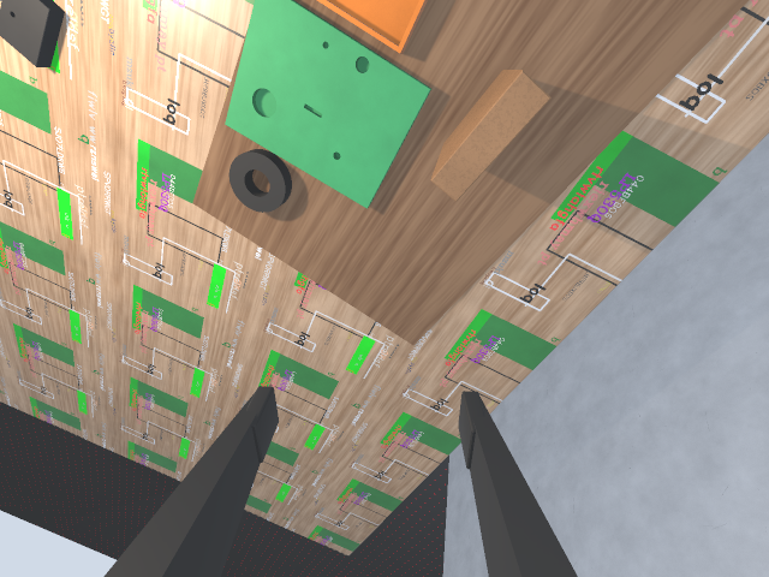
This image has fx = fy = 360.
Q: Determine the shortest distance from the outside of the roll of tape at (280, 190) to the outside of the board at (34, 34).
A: 0.23 meters
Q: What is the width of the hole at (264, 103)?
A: 0.03 meters
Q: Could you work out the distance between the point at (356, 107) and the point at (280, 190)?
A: 0.13 meters
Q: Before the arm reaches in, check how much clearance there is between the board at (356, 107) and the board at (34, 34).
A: 0.20 meters
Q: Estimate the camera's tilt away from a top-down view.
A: 33 degrees
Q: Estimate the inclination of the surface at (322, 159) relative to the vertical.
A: 90 degrees
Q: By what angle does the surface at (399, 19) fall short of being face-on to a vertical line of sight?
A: 0 degrees
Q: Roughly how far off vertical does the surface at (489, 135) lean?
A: 90 degrees
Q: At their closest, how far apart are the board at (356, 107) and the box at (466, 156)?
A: 0.04 meters
